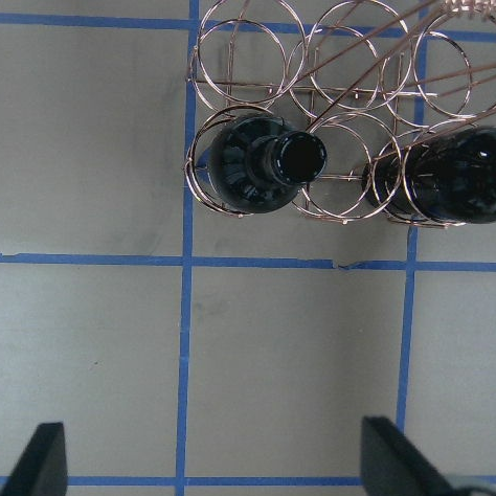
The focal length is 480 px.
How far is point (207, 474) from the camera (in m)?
0.524
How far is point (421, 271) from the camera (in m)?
0.516
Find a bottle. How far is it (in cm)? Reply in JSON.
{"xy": [263, 161], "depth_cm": 27.1}
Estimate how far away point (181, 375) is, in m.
0.514
